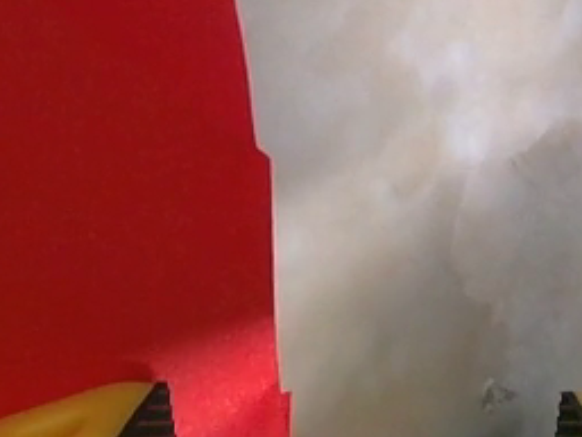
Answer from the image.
For this photo, is pixel <424, 155> or pixel <39, 44> closer to the camera? Reply in plain English.
Answer:
Should be pixel <39, 44>.
Depth reading at pixel <435, 261> in millimetres? Reply in plain English.
Answer:
Approximately 140 mm.
Between pixel <435, 261> and pixel <397, 62>, what's the distance in millimetres? Reply in plain English.
Answer:
35 mm or so.
From the camera, how far is pixel <397, 62> in millimetres? Reply in plain English.
Answer:
Maybe 121 mm.
How do pixel <438, 180> and pixel <32, 229> compare, which is closer to the camera? Reply in plain English.
Answer:
I'd say pixel <32, 229>.
what depth is pixel <37, 109> at
(in millimetres) Reply in plain English.
Answer:
Around 83 mm.
